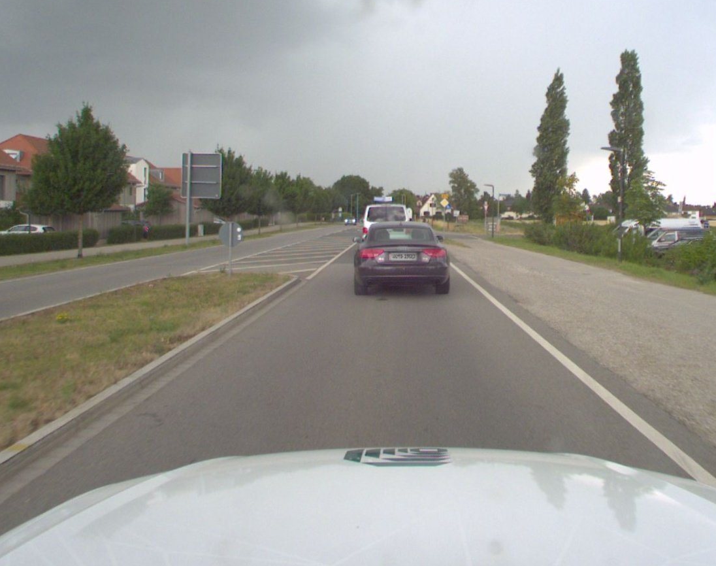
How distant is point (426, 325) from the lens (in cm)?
875

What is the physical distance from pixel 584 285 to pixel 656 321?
516cm

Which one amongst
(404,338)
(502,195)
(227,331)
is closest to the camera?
(404,338)

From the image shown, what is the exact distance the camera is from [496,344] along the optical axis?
7272 millimetres

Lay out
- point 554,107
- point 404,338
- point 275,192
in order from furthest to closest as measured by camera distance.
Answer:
1. point 275,192
2. point 554,107
3. point 404,338

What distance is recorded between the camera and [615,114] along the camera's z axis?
2239 inches

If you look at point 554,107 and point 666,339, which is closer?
point 666,339

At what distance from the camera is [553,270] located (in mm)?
18841

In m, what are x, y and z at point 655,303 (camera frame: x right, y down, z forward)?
(5.62, 0.37, 11.78)

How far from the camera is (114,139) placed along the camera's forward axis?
1151 inches

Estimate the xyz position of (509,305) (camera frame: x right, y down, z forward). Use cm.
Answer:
(251, 35, 1036)

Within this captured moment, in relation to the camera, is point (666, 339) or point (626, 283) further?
point (626, 283)

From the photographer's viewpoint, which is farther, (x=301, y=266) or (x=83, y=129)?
(x=83, y=129)

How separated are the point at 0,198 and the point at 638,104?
2307 inches

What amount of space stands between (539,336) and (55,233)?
3637 centimetres

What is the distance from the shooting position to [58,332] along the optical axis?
27.5 ft

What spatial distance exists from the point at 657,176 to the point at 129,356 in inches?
1166

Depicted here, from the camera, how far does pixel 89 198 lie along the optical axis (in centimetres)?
2855

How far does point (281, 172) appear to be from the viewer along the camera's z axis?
76286mm

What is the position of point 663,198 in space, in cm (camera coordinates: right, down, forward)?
(1474, -402, 2950)

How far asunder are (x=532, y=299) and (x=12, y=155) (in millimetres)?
68679

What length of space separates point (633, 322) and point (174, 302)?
24.4ft

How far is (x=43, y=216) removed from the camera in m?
44.1
